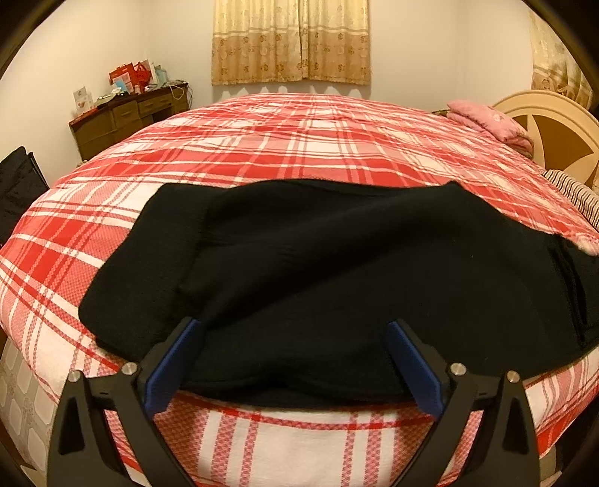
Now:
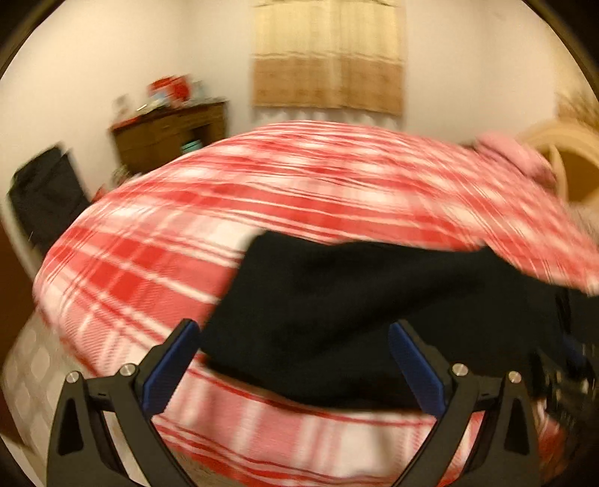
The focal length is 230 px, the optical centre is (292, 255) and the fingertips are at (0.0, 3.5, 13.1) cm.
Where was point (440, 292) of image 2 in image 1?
[399, 238]
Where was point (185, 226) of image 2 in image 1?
[106, 196]
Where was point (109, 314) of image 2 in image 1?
[29, 296]
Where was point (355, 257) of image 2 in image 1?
[278, 202]
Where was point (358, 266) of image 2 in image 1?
[282, 211]
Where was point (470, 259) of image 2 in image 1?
[434, 195]
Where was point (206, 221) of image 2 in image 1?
[126, 187]
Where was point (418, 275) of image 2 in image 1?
[364, 215]
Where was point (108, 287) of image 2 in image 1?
[31, 270]
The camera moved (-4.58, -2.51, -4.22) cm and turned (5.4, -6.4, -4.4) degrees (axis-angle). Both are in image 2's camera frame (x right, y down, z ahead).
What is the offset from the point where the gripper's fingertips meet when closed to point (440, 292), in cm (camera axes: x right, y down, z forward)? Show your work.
Match in image 1: (399, 238)
Lens distortion: too large to triangulate
Depth ≈ 17.5 cm
Right of the camera ≈ 13.5 cm
Down from the camera ≈ 3.4 cm
Offset = (right, down, depth) − fingertips = (13.5, 3.4, 17.5) − (0.0, 3.5, 13.1) = (13.5, -0.1, 4.4) cm
Would the fingertips close on that exact spot? no
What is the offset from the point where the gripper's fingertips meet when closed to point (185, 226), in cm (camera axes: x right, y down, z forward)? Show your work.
Match in image 1: (106, 196)
Lens distortion: too large to triangulate
Depth ≈ 24.2 cm
Right of the camera ≈ -12.3 cm
Down from the camera ≈ -3.3 cm
Offset = (right, down, depth) − fingertips = (-12.3, -3.3, 24.2) − (0.0, 3.5, 13.1) = (-12.3, -6.8, 11.1) cm
Would the fingertips close on that exact spot? no
